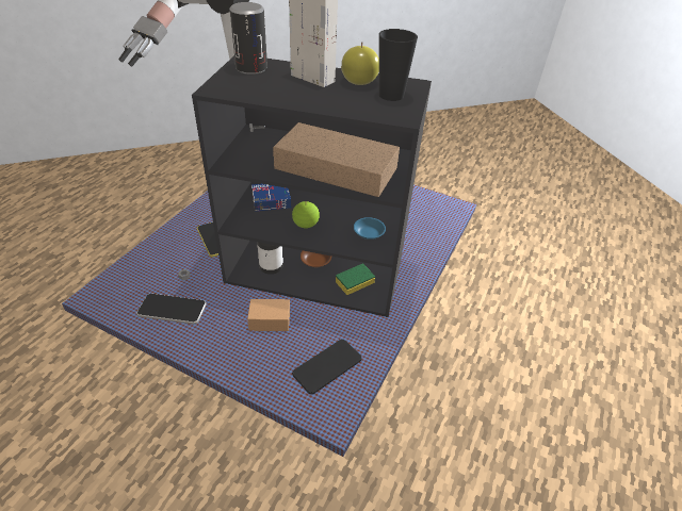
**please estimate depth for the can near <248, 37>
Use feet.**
The can near <248, 37> sits about 3.2 ft away.

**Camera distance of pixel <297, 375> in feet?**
I'd say 3.5 ft.

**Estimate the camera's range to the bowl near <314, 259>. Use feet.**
Its depth is about 4.4 ft.

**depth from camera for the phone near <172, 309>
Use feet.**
3.9 ft, roughly.

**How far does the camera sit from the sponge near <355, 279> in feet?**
It's about 4.1 ft away.

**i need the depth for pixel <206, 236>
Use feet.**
That's 4.6 ft.

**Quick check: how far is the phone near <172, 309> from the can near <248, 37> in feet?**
Roughly 2.1 ft.

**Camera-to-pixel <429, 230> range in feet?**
Estimated at 4.9 ft.

